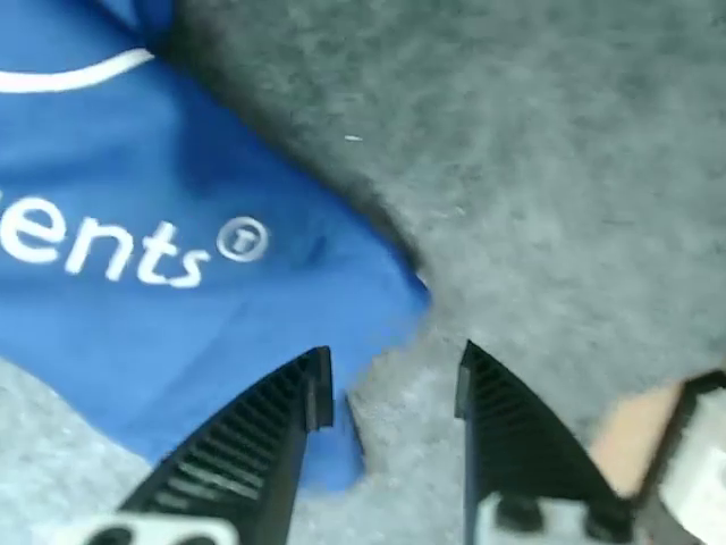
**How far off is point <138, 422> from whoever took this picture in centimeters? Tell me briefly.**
Approximately 16.0 centimetres.

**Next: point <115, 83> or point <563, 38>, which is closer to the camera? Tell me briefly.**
Point <115, 83>, by the look of it.

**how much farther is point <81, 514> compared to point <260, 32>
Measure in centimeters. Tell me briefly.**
by 6.5 centimetres

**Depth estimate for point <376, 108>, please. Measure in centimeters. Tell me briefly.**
Depth: 14.9 centimetres.

